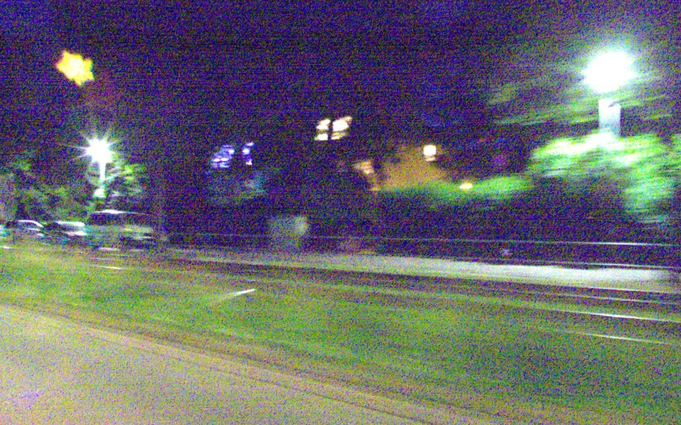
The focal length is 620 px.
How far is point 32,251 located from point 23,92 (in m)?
14.7

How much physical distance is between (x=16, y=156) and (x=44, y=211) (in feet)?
28.5

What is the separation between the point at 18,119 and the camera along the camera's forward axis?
38.7 metres

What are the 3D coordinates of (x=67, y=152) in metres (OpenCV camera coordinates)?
(-23.23, -4.55, 47.10)

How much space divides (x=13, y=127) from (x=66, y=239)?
40.2ft

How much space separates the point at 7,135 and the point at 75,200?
1041cm

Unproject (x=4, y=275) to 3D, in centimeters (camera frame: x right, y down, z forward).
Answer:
(-679, 115, 1137)

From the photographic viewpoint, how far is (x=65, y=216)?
1777 inches

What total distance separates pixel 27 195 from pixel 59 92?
318 inches

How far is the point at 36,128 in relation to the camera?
149ft

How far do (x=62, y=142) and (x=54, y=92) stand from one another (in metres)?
3.74

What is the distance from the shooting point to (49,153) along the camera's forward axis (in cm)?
4645

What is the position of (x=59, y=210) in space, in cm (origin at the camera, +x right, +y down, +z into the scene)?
(-2406, -17, 4756)

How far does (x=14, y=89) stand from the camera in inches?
1593

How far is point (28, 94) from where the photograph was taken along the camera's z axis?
4042 centimetres

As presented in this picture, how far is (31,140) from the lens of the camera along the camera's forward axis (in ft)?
148

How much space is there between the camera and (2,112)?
36.1 m

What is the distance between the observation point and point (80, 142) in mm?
47471
